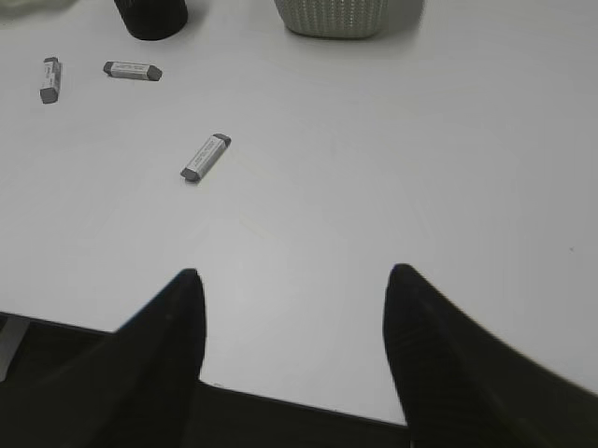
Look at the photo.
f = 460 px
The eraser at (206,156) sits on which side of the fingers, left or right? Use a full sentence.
Aligning the TCP with the eraser at (206,156) requires a shift to the left.
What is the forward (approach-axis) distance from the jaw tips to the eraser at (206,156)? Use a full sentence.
Counting only the direction the gripper points, the eraser at (206,156) is ahead of the jaw tips by 33.0 centimeters.
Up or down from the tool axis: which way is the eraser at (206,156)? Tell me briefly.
It's down in the gripper's frame.
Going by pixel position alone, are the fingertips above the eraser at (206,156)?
No.
